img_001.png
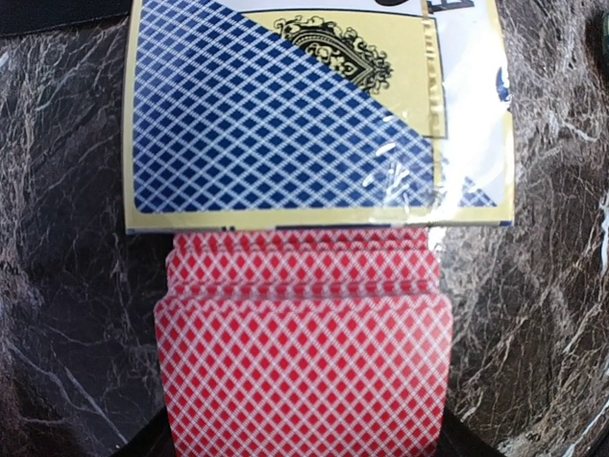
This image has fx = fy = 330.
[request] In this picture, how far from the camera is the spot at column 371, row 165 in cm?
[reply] 6.5
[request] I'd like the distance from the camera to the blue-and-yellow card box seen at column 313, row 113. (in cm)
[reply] 6.3
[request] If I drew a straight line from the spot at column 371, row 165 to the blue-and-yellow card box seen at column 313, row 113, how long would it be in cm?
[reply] 1.6
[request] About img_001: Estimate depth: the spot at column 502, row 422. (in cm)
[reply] 9.8
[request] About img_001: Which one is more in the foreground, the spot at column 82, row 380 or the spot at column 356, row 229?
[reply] spot at column 356, row 229
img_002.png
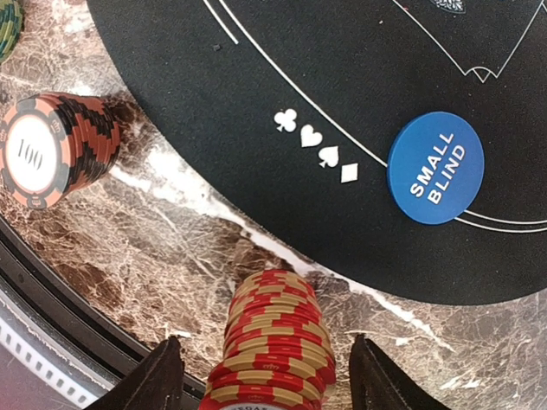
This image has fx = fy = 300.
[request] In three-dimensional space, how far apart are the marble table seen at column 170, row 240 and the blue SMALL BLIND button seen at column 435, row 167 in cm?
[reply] 11.9
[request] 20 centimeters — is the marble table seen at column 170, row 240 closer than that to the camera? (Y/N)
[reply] Y
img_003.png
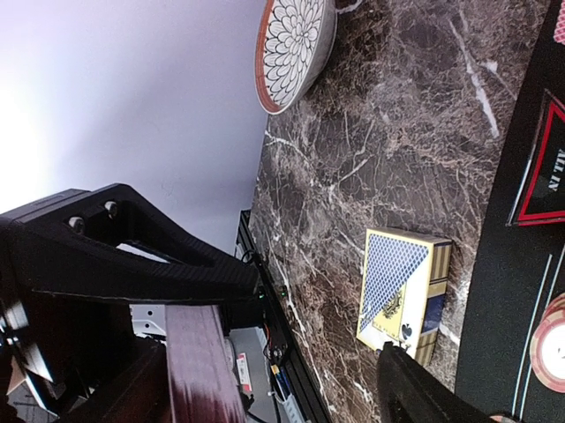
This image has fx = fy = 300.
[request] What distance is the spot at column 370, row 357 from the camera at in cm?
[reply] 23.4
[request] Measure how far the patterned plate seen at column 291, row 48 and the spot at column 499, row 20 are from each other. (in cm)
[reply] 28.3
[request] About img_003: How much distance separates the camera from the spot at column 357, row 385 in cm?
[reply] 24.9
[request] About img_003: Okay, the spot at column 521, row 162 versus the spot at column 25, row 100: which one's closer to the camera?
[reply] spot at column 521, row 162
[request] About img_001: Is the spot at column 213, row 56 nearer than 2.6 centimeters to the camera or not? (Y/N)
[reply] N
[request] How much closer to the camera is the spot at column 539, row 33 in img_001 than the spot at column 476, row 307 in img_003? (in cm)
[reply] 6.2
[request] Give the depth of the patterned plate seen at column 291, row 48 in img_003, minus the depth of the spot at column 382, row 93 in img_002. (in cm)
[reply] 25.0
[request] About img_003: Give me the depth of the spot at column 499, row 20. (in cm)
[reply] 11.4
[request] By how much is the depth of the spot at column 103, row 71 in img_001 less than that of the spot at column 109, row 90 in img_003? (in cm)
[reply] 33.1
